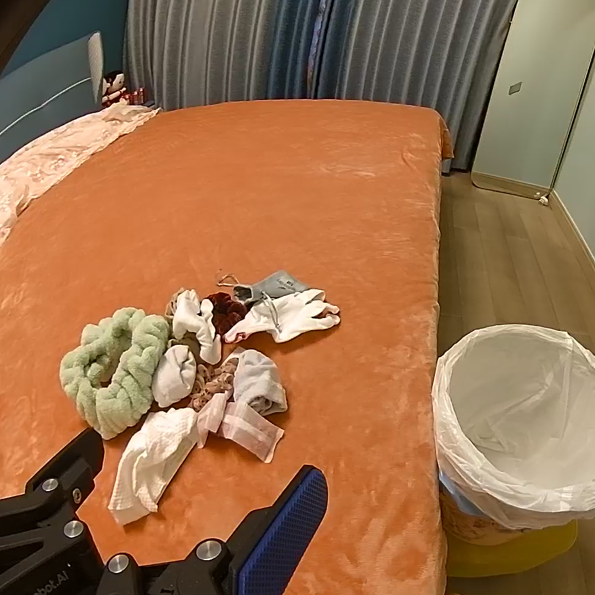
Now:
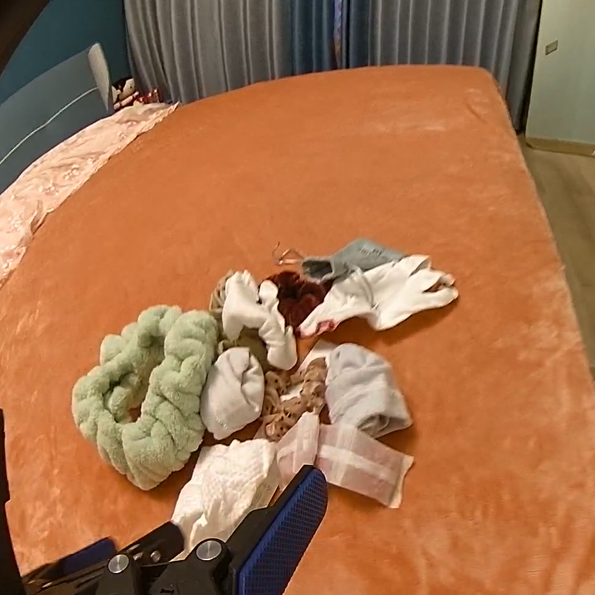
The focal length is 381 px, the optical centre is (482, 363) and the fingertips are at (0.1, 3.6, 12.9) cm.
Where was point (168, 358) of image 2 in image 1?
[134, 346]
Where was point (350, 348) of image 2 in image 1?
[251, 352]
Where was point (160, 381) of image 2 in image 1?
[127, 360]
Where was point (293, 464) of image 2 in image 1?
[205, 424]
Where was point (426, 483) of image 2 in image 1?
[291, 449]
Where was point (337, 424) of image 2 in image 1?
[236, 401]
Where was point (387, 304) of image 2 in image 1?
[287, 324]
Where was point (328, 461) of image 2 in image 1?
[228, 424]
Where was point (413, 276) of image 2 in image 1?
[308, 305]
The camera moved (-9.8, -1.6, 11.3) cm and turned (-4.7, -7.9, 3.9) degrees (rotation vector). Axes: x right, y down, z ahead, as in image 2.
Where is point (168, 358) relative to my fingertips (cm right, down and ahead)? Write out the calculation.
In image 1: (134, 346)
Lens distortion: too large to triangulate
Estimated depth ≈ 21.6 cm
Right of the camera ≈ -23.9 cm
Down from the camera ≈ -0.4 cm
Offset = (right, down, depth) - fingertips = (-23.9, -0.4, 21.6) - (0.1, 3.6, 12.9) = (-24.0, -4.0, 8.7) cm
Is that point where the fingertips would close? no
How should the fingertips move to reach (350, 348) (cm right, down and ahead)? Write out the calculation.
In image 1: (251, 352)
Lens distortion: too large to triangulate
Estimated depth ≈ 26.2 cm
Right of the camera ≈ -9.5 cm
Down from the camera ≈ -1.1 cm
Offset = (right, down, depth) - fingertips = (-9.5, -1.1, 26.2) - (0.1, 3.6, 12.9) = (-9.6, -4.7, 13.3) cm
Is that point where the fingertips would close? no
